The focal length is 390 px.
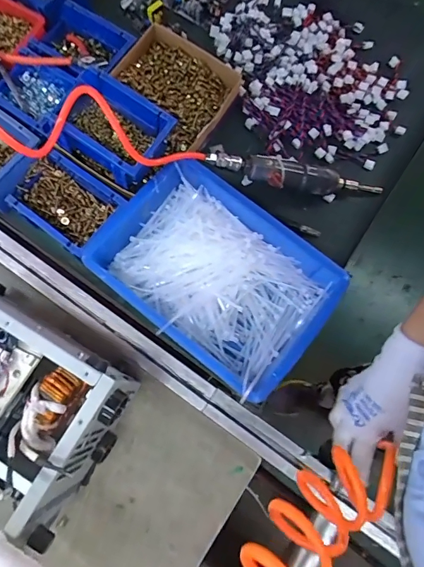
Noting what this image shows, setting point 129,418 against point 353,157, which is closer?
point 129,418

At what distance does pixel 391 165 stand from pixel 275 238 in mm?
278

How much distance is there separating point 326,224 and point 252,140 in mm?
189

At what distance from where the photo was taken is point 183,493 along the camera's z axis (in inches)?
20.90

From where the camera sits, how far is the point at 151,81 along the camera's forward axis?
61.1 centimetres

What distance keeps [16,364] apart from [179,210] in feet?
0.943

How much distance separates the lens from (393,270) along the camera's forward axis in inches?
57.44

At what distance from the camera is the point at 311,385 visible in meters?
1.250

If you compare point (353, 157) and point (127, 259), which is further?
point (353, 157)

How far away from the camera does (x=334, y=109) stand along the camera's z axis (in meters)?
0.646

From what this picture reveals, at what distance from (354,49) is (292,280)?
1.510 ft

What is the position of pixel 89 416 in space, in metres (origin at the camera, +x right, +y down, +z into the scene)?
(-0.125, 0.135, 0.403)

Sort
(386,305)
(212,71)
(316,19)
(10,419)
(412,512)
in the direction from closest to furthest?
1. (412,512)
2. (10,419)
3. (212,71)
4. (316,19)
5. (386,305)

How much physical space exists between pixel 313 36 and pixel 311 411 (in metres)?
1.027

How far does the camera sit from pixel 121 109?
21.67 inches

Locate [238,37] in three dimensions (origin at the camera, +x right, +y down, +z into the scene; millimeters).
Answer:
(46, -429, 672)

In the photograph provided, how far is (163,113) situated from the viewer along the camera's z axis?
0.509 meters

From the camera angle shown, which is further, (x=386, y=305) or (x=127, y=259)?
(x=386, y=305)

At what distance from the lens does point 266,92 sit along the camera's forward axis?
646mm

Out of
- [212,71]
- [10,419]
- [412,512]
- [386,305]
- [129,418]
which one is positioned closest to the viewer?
[412,512]

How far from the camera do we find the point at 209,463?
0.540m

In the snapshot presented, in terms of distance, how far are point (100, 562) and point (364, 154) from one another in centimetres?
71.1

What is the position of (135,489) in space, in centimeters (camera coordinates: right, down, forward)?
(-10.2, 27.6, 53.2)
